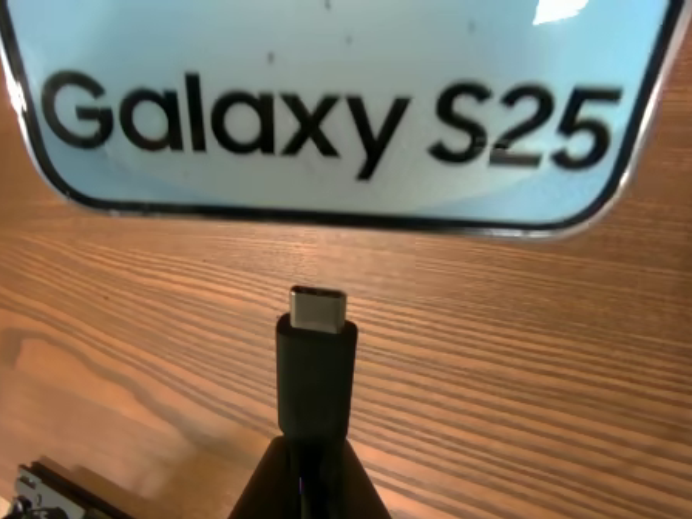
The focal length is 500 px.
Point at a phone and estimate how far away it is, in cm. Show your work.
Position in the image: (400, 115)
Edges: (20, 118), (651, 118)
Span in pixels = 651 - 20 = 631 px
True span ≈ 6.9 cm
Depth = focal length × true span / span in pixels = 500 × 6.9 / 631 = 5.5 cm
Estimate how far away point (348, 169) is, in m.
0.057
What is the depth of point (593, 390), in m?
0.268
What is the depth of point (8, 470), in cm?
54.0
